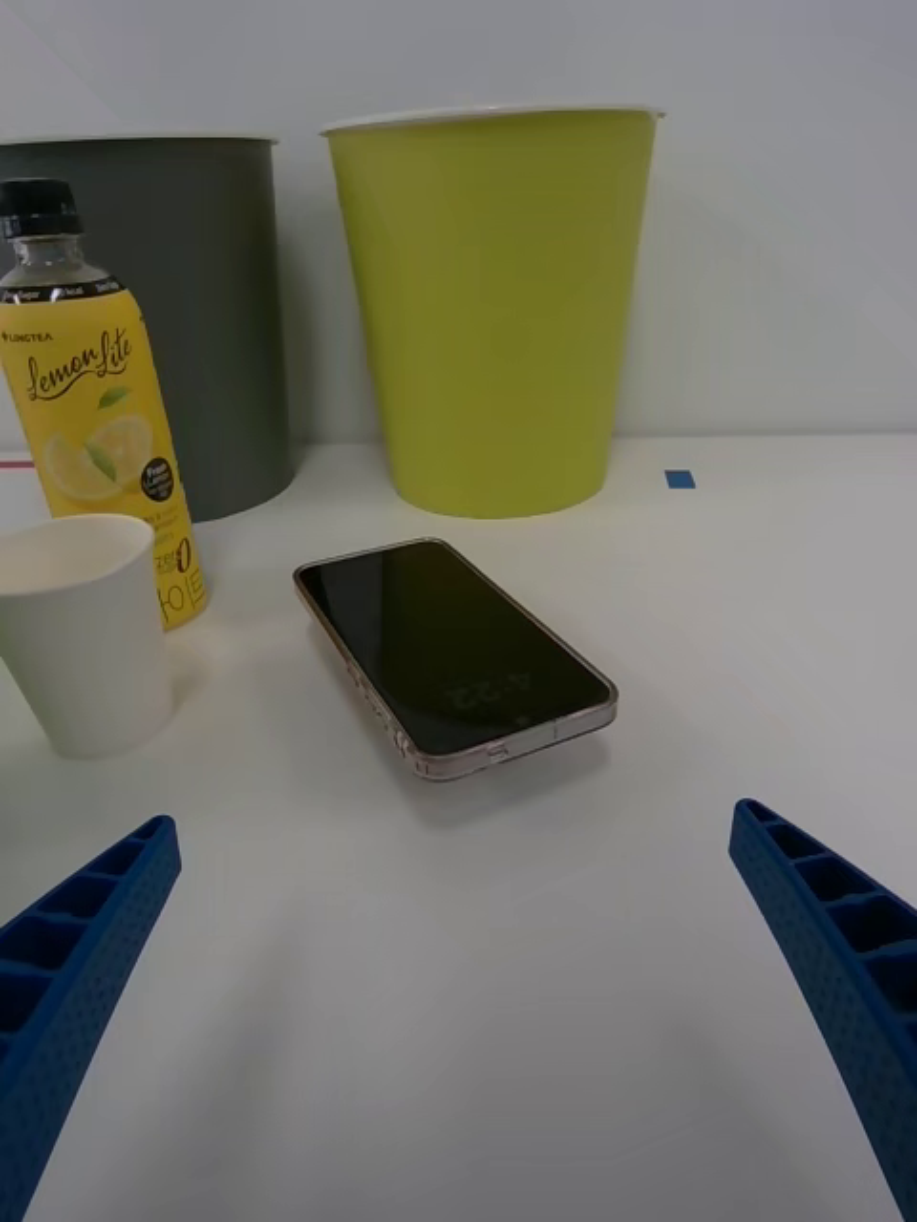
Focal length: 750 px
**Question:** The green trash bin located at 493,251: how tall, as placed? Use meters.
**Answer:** Its top is 0.224 meters up.

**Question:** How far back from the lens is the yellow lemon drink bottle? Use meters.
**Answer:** I'd estimate 0.317 meters.

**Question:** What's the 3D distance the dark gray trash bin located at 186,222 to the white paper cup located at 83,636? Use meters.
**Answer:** roughly 0.282 meters

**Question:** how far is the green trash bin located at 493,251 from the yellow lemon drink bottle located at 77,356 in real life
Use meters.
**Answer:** About 0.223 meters.

